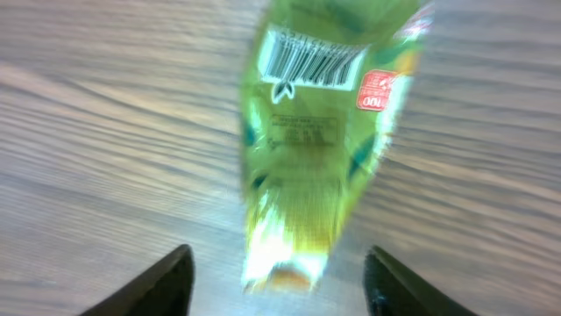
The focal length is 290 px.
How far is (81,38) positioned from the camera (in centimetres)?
14.6

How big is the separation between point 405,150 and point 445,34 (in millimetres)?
54

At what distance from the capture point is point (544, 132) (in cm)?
13.0

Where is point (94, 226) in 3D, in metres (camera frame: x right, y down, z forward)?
(-0.124, 0.047, 0.191)

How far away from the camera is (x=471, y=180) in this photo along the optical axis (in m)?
0.143

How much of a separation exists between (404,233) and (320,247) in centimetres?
7.1

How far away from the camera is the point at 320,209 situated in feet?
0.354

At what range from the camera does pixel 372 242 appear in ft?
0.535

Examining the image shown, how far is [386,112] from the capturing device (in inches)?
4.28

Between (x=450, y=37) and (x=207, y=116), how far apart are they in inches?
4.71

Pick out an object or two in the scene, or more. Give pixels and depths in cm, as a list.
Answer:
- packet (320,140): 10.2 cm

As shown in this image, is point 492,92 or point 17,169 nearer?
point 492,92

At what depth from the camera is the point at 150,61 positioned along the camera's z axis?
0.476 ft

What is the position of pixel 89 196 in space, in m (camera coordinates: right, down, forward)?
(-0.121, 0.025, 0.182)

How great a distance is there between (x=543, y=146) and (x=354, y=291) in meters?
0.126

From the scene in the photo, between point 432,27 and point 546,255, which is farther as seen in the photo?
point 546,255

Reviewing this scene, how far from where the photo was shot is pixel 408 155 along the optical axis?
143 mm
